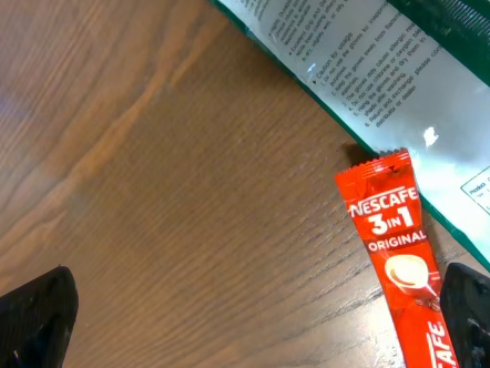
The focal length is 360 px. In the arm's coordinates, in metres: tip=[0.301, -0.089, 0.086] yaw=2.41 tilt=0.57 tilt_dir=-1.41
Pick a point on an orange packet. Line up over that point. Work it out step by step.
Orange packet: at (378, 184)
Spot straight below the gripper: (340, 221)
Offset right in the image ≈ 0.020 m
Offset up in the image ≈ 0.022 m
Image right, in the arm's axes = (cos(yaw), sin(yaw)) = (cos(2.41), sin(2.41)) = (-0.744, 0.668)
Image up, in the arm's axes = (-sin(yaw), cos(yaw)) = (-0.668, -0.744)
Move = offset right × image right + offset up × image up = 0.020 × (-0.744, 0.668) + 0.022 × (-0.668, -0.744) = (-0.030, -0.003) m
Target = tip + move = (0.301, -0.089) + (-0.030, -0.003) = (0.271, -0.092) m
Distance to move = √((-0.030)² + (-0.003)²) = 0.030 m
Lined up before the move (within 0.02 m)? 0.030 ≥ 0.02, so no
